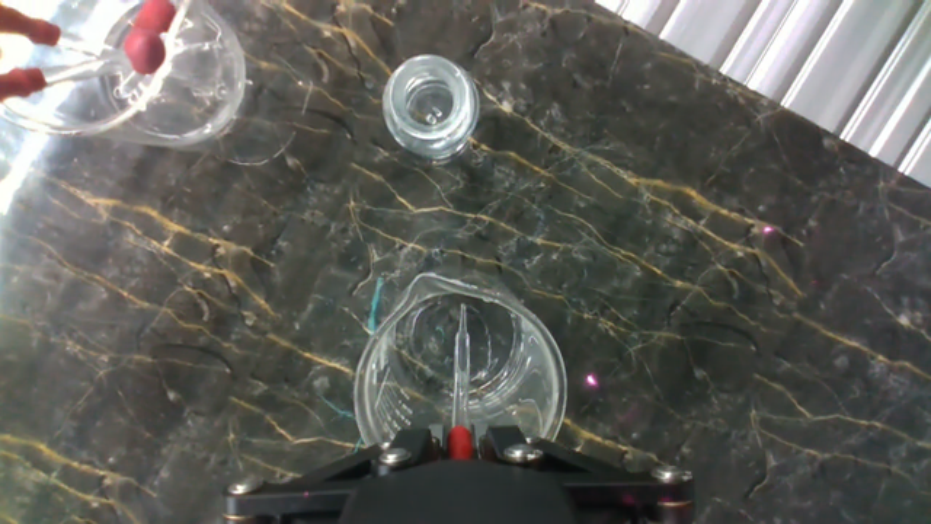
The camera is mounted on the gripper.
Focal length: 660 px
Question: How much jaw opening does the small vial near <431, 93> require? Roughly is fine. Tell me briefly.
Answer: The estimated width of the small vial near <431, 93> is 0.05 metres.

